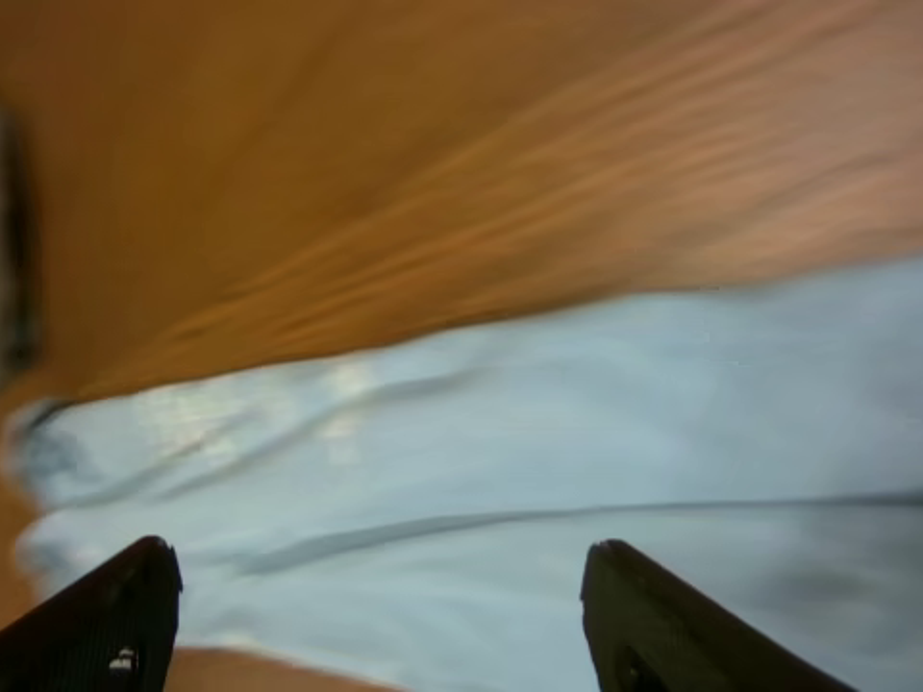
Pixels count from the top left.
Q1. Tell me the along-axis distance from the gripper's tips to the blue cloth @ (750, 429). [mm] Just the number.
A1. 116

Q2. The blue cloth @ (750, 429): left or right of the hand?
A2. right

